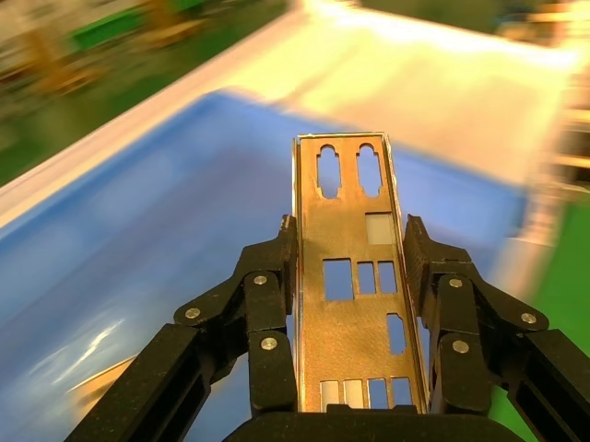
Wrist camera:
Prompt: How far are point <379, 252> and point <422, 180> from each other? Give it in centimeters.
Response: The distance is about 22.0 centimeters.

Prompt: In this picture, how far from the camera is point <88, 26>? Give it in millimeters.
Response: I'd estimate 2498 millimeters.

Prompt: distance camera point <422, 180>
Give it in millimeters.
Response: I'd estimate 357 millimeters.

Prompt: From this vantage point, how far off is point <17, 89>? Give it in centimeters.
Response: Looks like 240.1 centimeters.

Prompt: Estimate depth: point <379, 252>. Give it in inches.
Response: Estimated at 6.3 inches.

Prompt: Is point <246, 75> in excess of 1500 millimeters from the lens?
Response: no

